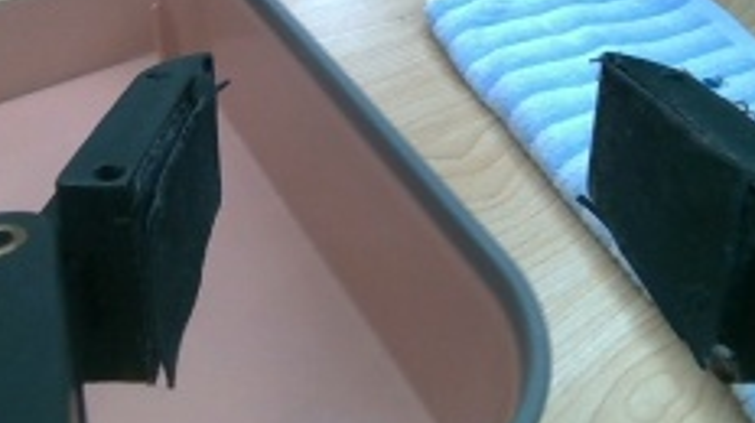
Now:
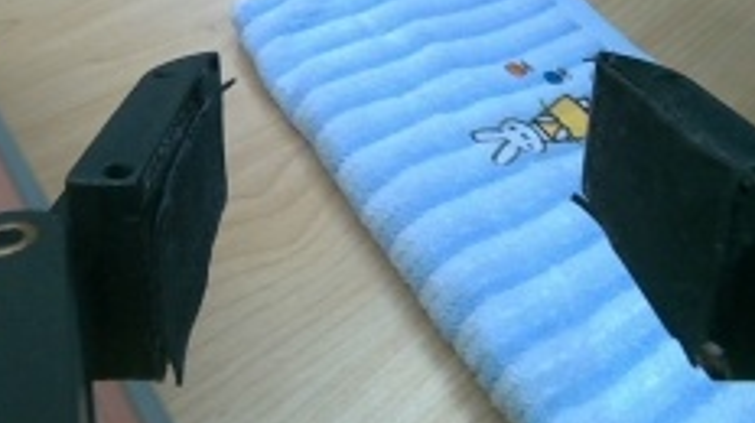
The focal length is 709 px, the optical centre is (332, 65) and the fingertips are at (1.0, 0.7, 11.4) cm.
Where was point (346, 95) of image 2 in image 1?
[535, 81]
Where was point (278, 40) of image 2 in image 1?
[470, 32]
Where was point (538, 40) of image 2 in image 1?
[696, 51]
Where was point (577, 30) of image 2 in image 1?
[730, 46]
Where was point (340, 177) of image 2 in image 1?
[534, 146]
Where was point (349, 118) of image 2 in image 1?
[541, 99]
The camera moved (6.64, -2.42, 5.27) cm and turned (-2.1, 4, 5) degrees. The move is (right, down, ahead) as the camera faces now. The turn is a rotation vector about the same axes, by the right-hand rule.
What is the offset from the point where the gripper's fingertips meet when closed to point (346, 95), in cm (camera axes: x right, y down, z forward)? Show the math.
In image 1: (535, 81)
Lens distortion: small
Corrected for the turn = (535, 81) rotated by (2.1, -4, -5) degrees = (482, 40)
Parallax in x = 482 − 346 = 136 px
Pixels from centre = 482 − 332 = 150 px
Depth = (focal length × move right − pixels from centre × move ahead) ÷ parallax = (709 × 6.64 − 150 × 5.27) ÷ 136 = (4707.76 − 790.5) ÷ 136 = 3917.26 ÷ 136 = 28.8 cm
Right of the camera = (x − centre x) × depth ÷ focal length = (346 − 332) × 28.8 ÷ 709 = 0.6 cm
Down from the camera = (y − centre y) × depth ÷ focal length = (95 − 65) × 28.8 ÷ 709 = 1.2 cm
Offset = (right, down, depth) − fingertips = (0.6, 1.2, 28.8) − (1.0, 0.7, 11.4) = (-0.4, 0.5, 17.4) cm
Would closing now pinch that exact spot? no
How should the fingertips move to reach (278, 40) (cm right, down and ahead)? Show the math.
In image 1: (470, 32)
Lens distortion: small
Corrected for the turn = (470, 32) rotated by (2.1, -4, -5) degrees = (415, -3)
Parallax in x = 415 − 278 = 137 px
Pixels from centre = 415 − 332 = 83 px
Depth = (focal length × move right − pixels from centre × move ahead) ÷ parallax = (709 × 6.64 − 83 × 5.27) ÷ 137 = (4707.76 − 437.41) ÷ 137 = 4270.35 ÷ 137 = 31.2 cm
Right of the camera = (x − centre x) × depth ÷ focal length = (278 − 332) × 31.2 ÷ 709 = -2.4 cm
Down from the camera = (y − centre y) × depth ÷ focal length = (40 − 65) × 31.2 ÷ 709 = -1.1 cm
Offset = (right, down, depth) − fingertips = (-2.4, -1.1, 31.2) − (1.0, 0.7, 11.4) = (-3.4, -1.8, 19.8) cm
Would closing now pinch that exact spot? no
